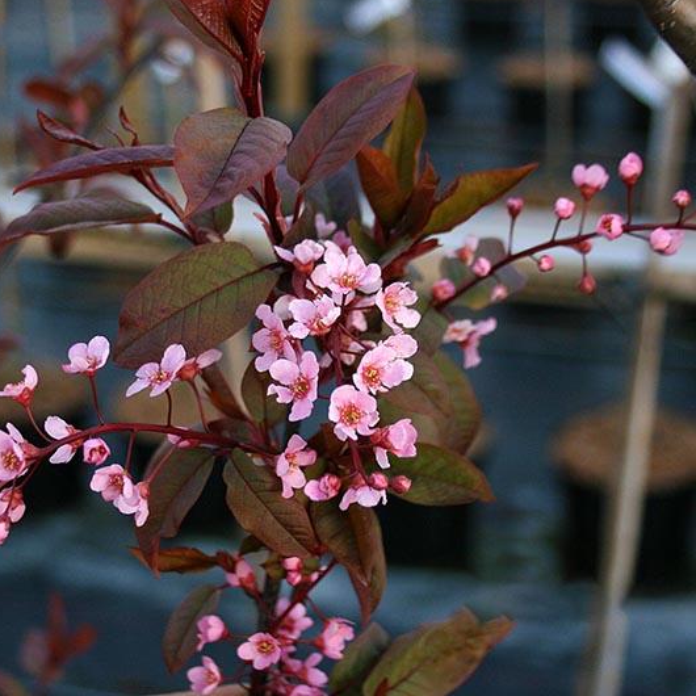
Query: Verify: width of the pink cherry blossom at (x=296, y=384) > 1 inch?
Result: nope
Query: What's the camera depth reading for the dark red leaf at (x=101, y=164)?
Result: It's roughly 18.1 inches from the lens.
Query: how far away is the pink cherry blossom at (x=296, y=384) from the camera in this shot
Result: Around 17.9 inches.
